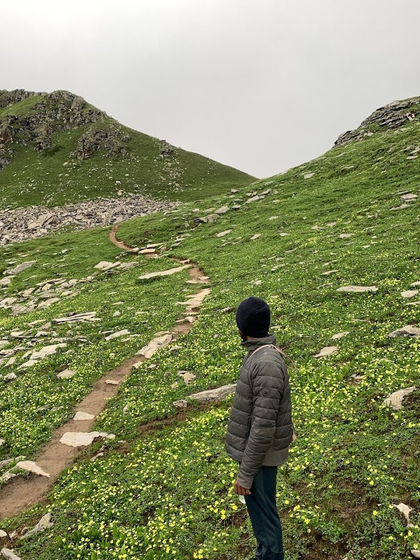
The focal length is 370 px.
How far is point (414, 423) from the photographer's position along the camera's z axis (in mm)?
9759

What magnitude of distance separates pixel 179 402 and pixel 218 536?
668 cm

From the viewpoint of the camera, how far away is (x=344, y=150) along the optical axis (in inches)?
2856

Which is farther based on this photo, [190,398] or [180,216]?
[180,216]

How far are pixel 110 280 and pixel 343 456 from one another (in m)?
34.0

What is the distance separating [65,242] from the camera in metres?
62.7

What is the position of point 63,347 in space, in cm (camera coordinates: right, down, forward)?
(-901, 415, 2252)

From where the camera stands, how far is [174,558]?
7.83 meters

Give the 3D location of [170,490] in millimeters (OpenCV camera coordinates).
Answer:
(-1079, 5791, 9972)

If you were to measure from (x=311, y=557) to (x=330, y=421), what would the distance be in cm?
435

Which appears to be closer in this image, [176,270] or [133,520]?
[133,520]

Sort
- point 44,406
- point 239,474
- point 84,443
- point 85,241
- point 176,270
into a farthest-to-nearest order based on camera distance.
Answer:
point 85,241
point 176,270
point 44,406
point 84,443
point 239,474

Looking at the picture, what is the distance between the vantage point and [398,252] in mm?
24573

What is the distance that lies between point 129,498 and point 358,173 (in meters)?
53.7

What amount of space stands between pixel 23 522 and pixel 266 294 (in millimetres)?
18146

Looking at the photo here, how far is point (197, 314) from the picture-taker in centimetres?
2468

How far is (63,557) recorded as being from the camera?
8513mm

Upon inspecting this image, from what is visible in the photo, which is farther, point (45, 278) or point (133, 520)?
point (45, 278)

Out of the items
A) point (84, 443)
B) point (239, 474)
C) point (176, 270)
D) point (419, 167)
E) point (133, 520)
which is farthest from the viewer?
point (419, 167)

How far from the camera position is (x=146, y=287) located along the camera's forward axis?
33.8m

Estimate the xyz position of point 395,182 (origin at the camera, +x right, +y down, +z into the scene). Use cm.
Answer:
(2106, -1101, 4410)

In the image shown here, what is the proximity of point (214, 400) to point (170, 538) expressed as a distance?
6.17 metres

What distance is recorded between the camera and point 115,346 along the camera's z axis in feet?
71.8
